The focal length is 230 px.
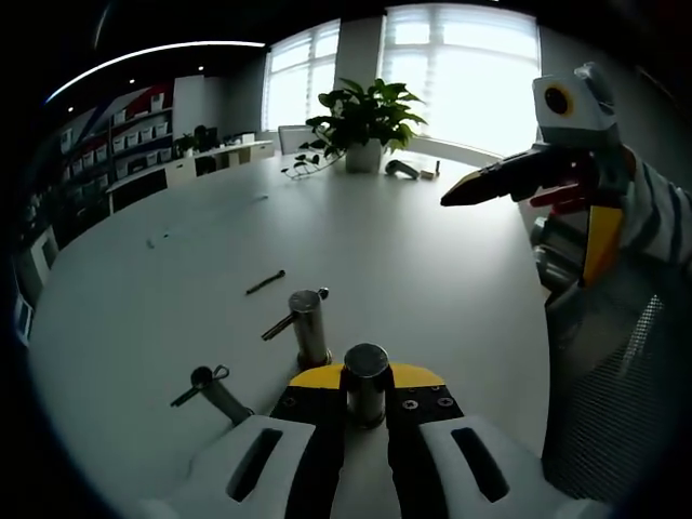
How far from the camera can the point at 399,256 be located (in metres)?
0.30

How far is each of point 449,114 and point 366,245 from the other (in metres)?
2.33

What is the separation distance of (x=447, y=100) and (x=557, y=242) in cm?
178.2

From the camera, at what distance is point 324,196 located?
50.4 centimetres

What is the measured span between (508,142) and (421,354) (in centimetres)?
237.9

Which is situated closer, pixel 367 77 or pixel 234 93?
pixel 367 77

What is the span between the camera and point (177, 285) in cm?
21.4

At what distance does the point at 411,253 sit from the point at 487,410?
8.83 inches

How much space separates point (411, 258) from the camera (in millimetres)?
302

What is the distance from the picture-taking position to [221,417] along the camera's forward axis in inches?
4.37

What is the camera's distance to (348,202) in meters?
0.47

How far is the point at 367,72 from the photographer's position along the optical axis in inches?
77.40

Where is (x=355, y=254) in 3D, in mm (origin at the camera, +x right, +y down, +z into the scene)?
(-9, -14, 300)

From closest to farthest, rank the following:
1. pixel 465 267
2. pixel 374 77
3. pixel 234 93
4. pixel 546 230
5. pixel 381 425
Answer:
pixel 381 425 → pixel 465 267 → pixel 546 230 → pixel 374 77 → pixel 234 93

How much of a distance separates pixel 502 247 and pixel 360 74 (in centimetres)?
277.6

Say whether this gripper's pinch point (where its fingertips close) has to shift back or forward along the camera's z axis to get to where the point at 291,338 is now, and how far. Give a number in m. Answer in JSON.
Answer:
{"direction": "forward", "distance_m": 0.066}

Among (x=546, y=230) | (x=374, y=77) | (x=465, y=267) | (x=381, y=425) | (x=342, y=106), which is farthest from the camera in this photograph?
(x=374, y=77)

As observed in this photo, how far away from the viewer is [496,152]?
1777 millimetres

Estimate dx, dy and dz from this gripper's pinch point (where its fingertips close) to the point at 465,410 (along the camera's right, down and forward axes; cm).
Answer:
(7.3, 4.9, 1.7)

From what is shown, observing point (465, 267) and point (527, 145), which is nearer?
point (465, 267)

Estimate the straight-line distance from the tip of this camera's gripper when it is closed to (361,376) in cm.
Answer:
2.7

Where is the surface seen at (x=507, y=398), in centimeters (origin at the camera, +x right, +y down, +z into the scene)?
(11.9, 10.9, 13.5)

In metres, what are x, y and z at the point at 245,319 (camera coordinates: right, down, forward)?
(-0.109, 0.052, 0.192)

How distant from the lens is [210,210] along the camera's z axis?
0.42 metres

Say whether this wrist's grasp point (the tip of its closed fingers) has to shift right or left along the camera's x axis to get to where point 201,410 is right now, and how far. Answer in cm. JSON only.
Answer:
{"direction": "left", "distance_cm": 12.1}

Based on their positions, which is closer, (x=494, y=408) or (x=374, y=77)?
(x=494, y=408)

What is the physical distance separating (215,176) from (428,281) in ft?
2.89
